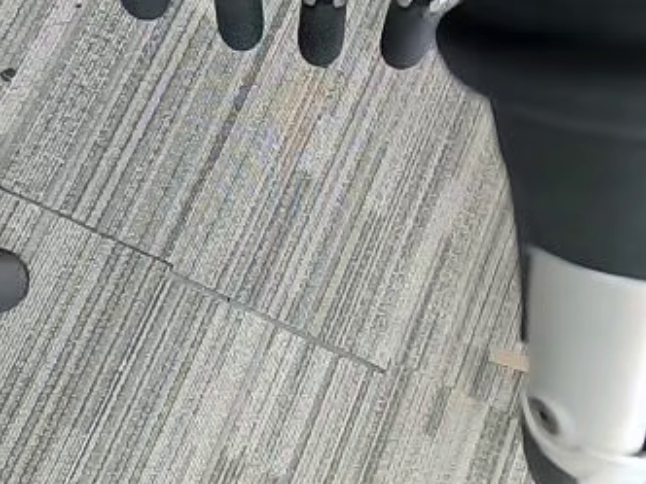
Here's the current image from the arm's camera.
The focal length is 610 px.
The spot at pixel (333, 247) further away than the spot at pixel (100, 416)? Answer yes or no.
Yes.
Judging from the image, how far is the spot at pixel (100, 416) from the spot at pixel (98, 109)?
~0.302m.
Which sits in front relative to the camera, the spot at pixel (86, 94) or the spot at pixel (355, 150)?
The spot at pixel (86, 94).
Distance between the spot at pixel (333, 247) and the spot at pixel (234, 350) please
~0.164m.
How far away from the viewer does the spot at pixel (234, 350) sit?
~0.655m.
